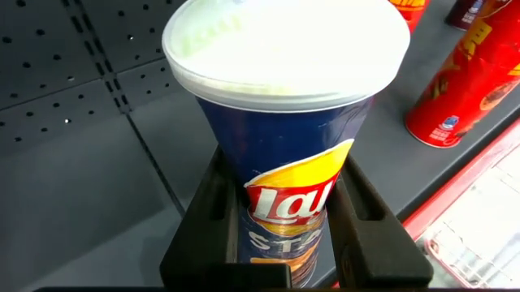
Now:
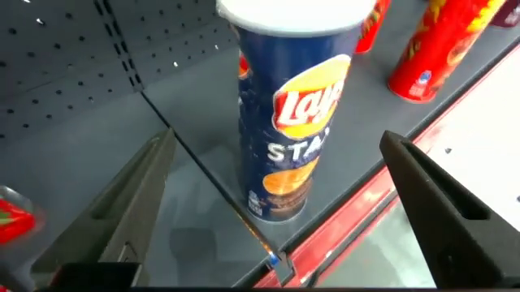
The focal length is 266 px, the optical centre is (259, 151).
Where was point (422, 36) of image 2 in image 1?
[451, 75]
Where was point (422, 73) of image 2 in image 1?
[448, 118]
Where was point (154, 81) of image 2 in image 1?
[143, 103]
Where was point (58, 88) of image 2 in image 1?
[29, 110]
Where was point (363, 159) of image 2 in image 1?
hidden
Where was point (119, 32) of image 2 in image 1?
[101, 50]
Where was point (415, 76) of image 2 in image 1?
[439, 121]
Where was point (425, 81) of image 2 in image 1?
[450, 126]
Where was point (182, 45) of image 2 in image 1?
hidden
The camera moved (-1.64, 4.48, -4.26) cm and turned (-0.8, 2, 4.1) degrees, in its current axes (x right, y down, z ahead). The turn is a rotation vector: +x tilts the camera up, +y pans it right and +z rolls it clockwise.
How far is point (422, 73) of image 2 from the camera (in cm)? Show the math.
Same point in image 1: (448, 118)
Lens distortion: small
Corrected for the turn = (448, 118) rotated by (0.8, -2, -4.1) degrees = (432, 102)
Shift in y = 102 - 73 = 29 px
Pixels from centre = 102 - 151 = -49 px
Depth = (focal length × move down - pixels from centre × move ahead) / shift = (266 × 4.48 - (-49) × (-4.26)) / 29 = (1191.68 - 208.74) / 29 = 982.94 / 29 = 33.9 cm
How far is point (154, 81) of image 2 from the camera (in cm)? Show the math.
Same point in image 1: (143, 103)
Lens distortion: small
Corrected for the turn = (143, 103) rotated by (0.8, -2, -4.1) degrees = (128, 107)
Shift in x = 128 - 154 = -26 px
Pixels from centre = 128 - 259 = -131 px
Depth = (focal length × move right - pixels from centre × move ahead) / shift = (266 × (-1.64) - (-131) × (-4.26)) / (-26) = (-436.24 - 558.06) / (-26) = -994.3 / (-26) = 38.2 cm
